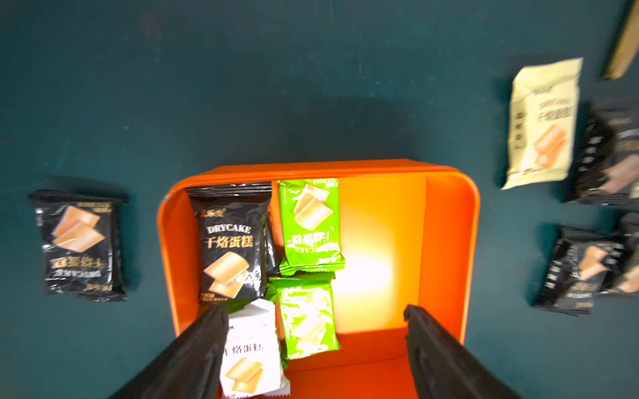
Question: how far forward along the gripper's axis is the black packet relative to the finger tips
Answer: 5.7 cm

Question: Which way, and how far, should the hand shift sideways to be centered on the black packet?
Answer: Left 5.8 cm

